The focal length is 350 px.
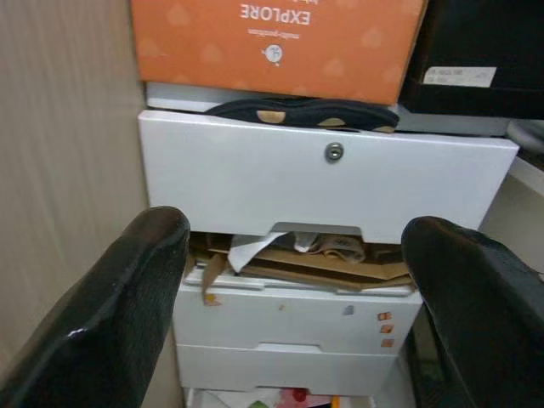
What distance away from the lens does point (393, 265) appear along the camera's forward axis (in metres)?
0.53

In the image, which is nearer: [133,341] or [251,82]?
[133,341]

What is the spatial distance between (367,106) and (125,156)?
26.4 cm

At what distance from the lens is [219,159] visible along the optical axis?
0.40 m

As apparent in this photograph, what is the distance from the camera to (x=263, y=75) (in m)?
0.37

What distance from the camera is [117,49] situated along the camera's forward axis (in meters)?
0.32

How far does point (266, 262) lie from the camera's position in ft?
1.77

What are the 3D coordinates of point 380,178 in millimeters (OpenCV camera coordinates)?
(127, -30, 414)

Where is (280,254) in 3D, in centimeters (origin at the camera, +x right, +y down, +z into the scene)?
(0.9, 7.6, 52.4)

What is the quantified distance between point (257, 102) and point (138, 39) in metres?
0.14

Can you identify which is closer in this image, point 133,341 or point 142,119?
point 133,341

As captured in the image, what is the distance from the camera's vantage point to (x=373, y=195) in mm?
427

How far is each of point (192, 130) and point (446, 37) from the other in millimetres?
276

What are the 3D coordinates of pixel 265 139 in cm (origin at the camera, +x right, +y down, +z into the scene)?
(-1.0, -7.1, 38.7)

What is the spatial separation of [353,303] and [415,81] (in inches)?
13.60

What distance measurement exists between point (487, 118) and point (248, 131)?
27.4 centimetres

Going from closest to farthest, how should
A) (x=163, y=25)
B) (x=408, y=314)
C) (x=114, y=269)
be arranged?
(x=114, y=269)
(x=163, y=25)
(x=408, y=314)

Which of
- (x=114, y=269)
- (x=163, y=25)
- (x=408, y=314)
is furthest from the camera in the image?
(x=408, y=314)

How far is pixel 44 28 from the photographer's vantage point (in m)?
0.21

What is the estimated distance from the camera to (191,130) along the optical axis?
0.38m

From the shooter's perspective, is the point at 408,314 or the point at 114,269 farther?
the point at 408,314

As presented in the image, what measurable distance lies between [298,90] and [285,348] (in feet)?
1.50

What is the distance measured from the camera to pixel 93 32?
27.4 centimetres
